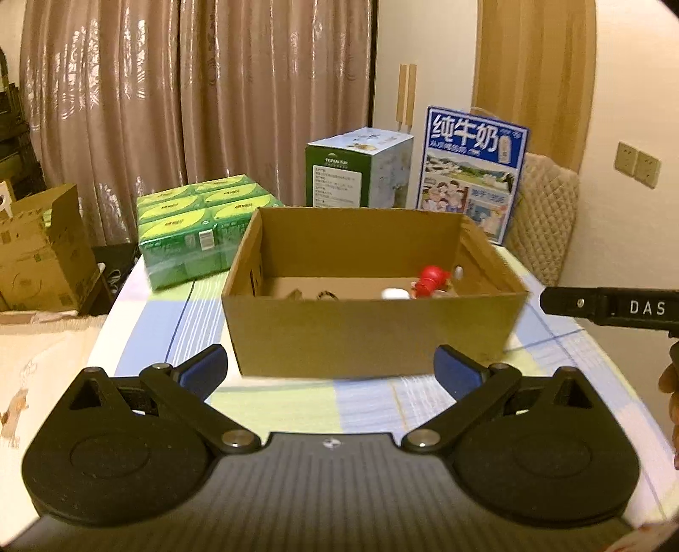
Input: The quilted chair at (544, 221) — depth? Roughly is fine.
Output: 78 cm
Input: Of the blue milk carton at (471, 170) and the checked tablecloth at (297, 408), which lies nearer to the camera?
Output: the checked tablecloth
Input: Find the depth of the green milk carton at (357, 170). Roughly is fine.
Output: 50 cm
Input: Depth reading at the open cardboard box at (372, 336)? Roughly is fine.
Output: 32 cm
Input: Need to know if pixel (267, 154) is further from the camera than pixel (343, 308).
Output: yep
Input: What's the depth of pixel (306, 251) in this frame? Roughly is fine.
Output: 50 cm
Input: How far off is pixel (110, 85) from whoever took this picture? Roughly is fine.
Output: 103 cm
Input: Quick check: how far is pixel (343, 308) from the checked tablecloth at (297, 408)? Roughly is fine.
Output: 13 cm
